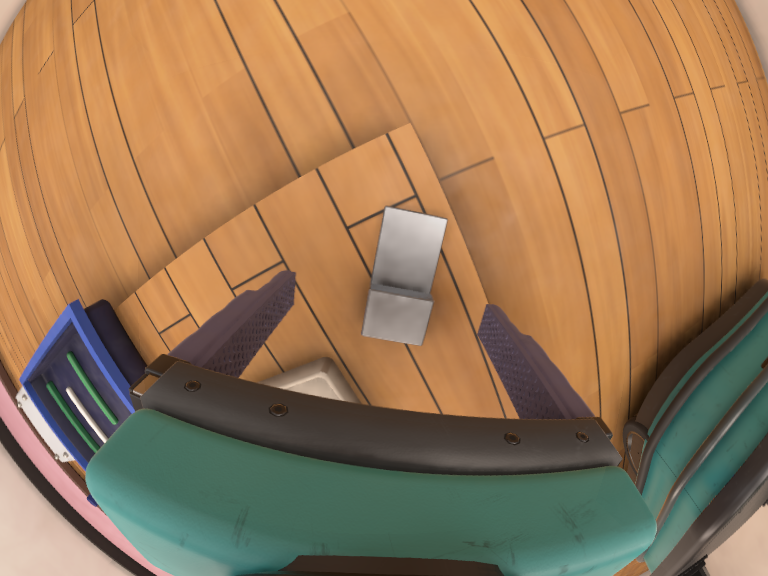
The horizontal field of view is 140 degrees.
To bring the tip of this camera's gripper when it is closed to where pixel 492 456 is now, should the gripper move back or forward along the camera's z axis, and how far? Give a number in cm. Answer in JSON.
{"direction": "back", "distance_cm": 14.5}

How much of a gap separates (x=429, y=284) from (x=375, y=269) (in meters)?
0.045

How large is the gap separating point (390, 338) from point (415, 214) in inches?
3.84

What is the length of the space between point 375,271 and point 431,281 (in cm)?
4.6

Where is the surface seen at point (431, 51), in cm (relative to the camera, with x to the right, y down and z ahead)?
(4.6, -22.9, 24.1)

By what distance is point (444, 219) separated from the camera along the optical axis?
23.4 centimetres

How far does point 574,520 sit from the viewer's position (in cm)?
4.3

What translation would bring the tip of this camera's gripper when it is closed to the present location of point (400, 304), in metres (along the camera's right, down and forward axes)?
(0.008, 0.001, 0.025)

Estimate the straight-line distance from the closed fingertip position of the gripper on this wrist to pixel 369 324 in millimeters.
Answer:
38

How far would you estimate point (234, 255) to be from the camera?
9.84 inches

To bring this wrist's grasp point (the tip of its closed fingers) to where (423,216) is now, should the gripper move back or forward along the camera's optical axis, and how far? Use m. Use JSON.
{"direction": "forward", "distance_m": 0.026}

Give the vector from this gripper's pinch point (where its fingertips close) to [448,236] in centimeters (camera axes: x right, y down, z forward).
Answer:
(4.7, -5.2, 3.4)

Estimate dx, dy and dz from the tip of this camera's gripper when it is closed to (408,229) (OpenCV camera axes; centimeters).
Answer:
(1.5, -5.6, 3.0)

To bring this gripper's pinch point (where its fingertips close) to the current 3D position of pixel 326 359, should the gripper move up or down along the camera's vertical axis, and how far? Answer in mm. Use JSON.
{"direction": "down", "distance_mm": 52}

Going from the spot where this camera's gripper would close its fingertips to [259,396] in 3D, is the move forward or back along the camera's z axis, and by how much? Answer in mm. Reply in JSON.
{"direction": "back", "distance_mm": 137}

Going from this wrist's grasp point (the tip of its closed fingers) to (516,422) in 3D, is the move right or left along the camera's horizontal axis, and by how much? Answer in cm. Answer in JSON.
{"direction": "right", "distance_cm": 3.3}

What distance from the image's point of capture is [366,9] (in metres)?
0.226

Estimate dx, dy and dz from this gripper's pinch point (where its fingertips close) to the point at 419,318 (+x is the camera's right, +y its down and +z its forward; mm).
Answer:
(23, 12, 28)

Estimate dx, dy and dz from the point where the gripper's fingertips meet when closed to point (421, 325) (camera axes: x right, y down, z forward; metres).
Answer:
(0.025, 0.018, 0.030)

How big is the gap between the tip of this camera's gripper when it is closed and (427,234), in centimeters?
6.8
